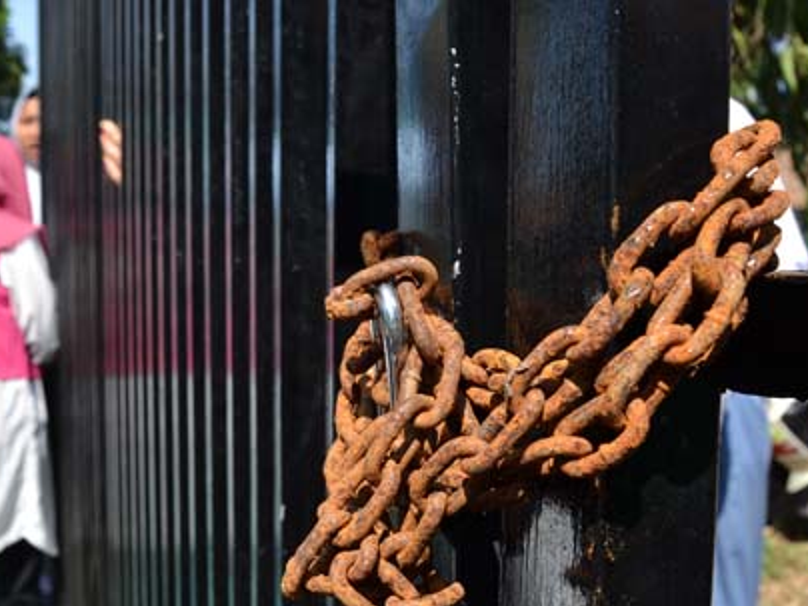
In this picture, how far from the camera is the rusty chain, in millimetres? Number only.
1011
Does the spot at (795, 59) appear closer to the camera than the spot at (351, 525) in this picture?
no
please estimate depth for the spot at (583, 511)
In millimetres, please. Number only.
1042
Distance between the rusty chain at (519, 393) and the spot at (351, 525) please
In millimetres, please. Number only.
124
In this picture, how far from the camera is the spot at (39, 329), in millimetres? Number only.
2526
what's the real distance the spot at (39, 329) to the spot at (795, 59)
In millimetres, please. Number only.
1471
